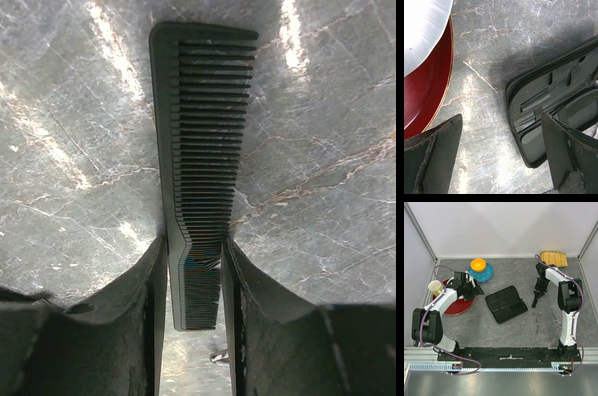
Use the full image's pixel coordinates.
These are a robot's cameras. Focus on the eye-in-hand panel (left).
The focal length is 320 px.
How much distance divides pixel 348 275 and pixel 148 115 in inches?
5.15

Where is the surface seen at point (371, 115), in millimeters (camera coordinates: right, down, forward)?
(55, -26, 101)

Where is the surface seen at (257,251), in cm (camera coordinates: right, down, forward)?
(2.8, 2.5, 15.3)

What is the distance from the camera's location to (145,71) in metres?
0.094

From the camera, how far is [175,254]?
153 millimetres

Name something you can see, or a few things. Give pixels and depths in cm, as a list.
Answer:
- comb (203,148): 11.1 cm

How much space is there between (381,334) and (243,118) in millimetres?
81

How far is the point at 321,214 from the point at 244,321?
0.074 metres

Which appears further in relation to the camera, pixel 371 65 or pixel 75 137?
pixel 75 137

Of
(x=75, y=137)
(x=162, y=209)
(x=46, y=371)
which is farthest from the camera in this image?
(x=162, y=209)

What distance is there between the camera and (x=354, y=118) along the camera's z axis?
0.102 m

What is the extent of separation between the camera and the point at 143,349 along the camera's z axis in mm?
74

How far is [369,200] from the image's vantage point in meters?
0.128

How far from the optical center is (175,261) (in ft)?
0.513

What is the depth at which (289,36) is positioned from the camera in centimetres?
8.6

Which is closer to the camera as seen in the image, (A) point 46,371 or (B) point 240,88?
(A) point 46,371

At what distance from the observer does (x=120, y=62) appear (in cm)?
9.2
